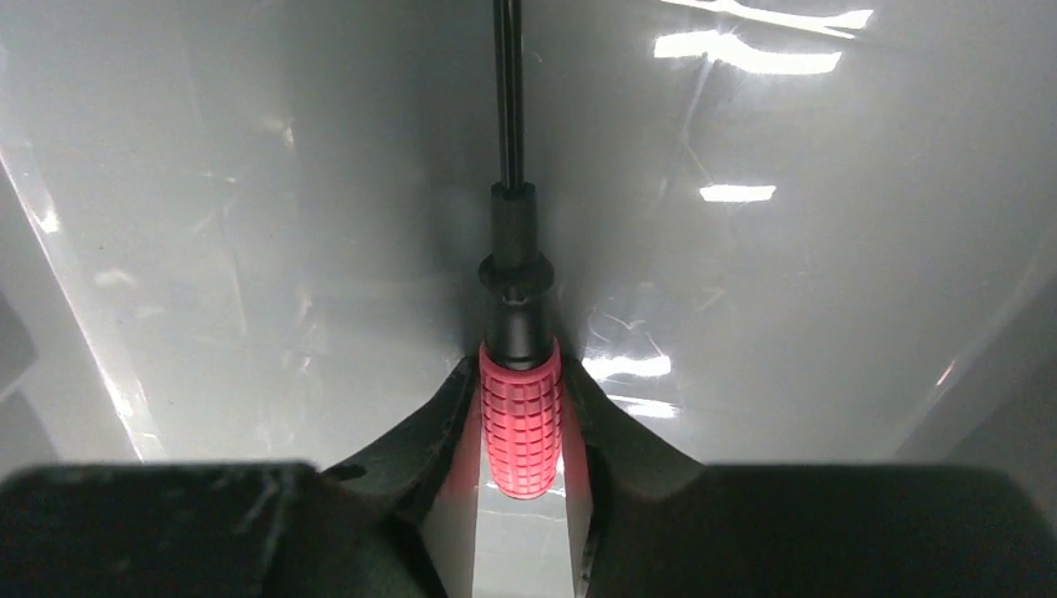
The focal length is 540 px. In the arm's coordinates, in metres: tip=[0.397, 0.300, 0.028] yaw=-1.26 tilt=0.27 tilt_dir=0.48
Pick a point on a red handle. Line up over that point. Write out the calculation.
Red handle: at (519, 393)
Going straight down, the gripper lands at: (524, 367)
Error right in the picture ≈ 0.000 m
Error up in the picture ≈ 0.009 m (as if seen from straight overhead; perspective puts the point's pixel below the landing spot)
Picture right, in the arm's axes = (cos(yaw), sin(yaw)) = (cos(-1.26), sin(-1.26)) = (0.306, -0.952)
Picture up, in the arm's axes = (-sin(yaw), cos(yaw)) = (0.952, 0.306)
Move = error right × picture right + error up × picture up = 0.000 × (0.306, -0.952) + 0.009 × (0.952, 0.306) = (0.009, 0.003) m
Target = tip + move = (0.397, 0.300) + (0.009, 0.003) = (0.406, 0.303) m
Distance to move = √(0.009² + 0.003²) = 0.009 m
Lined up to begin with (within 0.02 m)? 0.009 < 0.02, so yes
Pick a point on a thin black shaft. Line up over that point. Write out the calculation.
Thin black shaft: at (511, 168)
Going straight down, the gripper lands at: (524, 367)
Error right in the picture ≈ -0.001 m
Error up in the picture ≈ 0.061 m
Picture right, in the arm's axes = (cos(yaw), sin(yaw)) = (cos(-1.26), sin(-1.26)) = (0.306, -0.952)
Picture up, in the arm's axes = (-sin(yaw), cos(yaw)) = (0.952, 0.306)
Move = error right × picture right + error up × picture up = -0.001 × (0.306, -0.952) + 0.061 × (0.952, 0.306) = (0.058, 0.020) m
Target = tip + move = (0.397, 0.300) + (0.058, 0.020) = (0.455, 0.320) m
Distance to move = √(0.058² + 0.020²) = 0.061 m
Lined up to begin with (within 0.02 m)? 0.061 ≥ 0.02, so no
